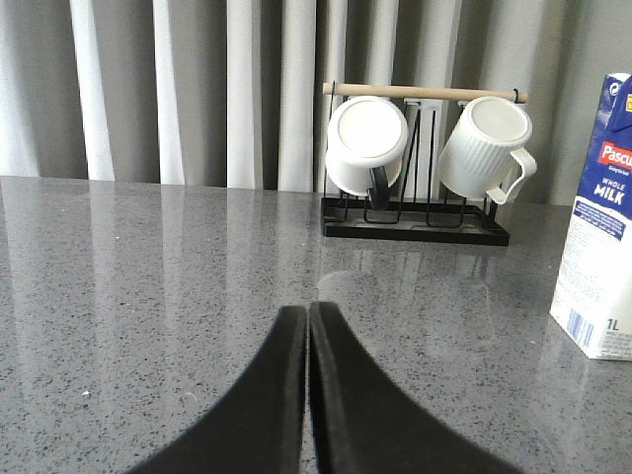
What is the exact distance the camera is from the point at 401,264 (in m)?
0.509

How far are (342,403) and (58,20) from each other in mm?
830

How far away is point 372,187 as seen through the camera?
1.771 ft

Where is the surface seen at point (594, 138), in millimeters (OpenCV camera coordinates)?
(217, -59, 380)

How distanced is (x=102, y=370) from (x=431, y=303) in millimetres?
265

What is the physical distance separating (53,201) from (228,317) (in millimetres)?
393

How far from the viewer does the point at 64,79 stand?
29.92 inches

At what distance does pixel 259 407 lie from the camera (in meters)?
0.072

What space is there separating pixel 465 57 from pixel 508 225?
0.902ft

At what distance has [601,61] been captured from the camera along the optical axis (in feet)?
2.366

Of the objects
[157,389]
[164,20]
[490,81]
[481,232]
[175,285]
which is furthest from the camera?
[490,81]

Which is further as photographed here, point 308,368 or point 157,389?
point 157,389

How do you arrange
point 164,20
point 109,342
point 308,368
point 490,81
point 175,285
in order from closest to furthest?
point 308,368 < point 109,342 < point 175,285 < point 164,20 < point 490,81

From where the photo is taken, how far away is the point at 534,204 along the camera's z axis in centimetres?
76.8

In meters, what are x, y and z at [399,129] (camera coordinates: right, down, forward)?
(0.088, -0.090, 0.513)

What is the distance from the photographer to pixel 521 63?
704 millimetres

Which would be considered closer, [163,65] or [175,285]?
[175,285]

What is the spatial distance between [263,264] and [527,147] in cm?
52.8

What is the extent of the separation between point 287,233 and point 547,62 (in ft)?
1.635

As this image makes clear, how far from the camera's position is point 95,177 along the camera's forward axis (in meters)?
0.775

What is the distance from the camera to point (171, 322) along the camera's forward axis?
375 mm

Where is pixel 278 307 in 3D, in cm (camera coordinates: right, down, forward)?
(-3.1, 7.7, 40.4)
